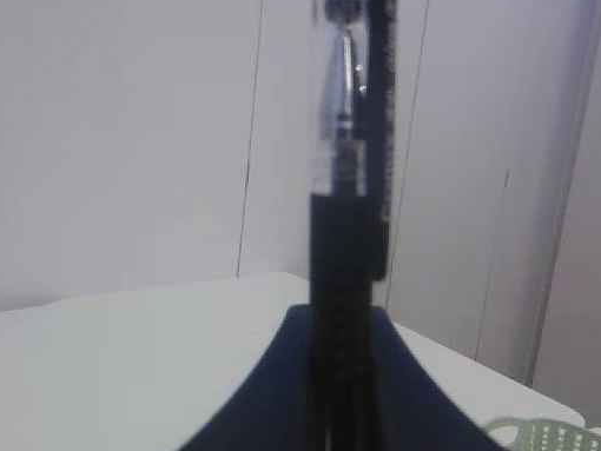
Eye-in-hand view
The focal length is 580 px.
Of the spot at [38, 81] and the spot at [502, 54], the one sitting further away is the spot at [502, 54].
The picture puts the spot at [179, 358] at a depth of 69 centimetres.
The depth of the spot at [92, 79] is 79 centimetres.
The vector from the spot at [38, 81] to the spot at [92, 79] has a length of 7 centimetres.
The z-distance from the camera to the spot at [278, 426] is 8 centimetres.
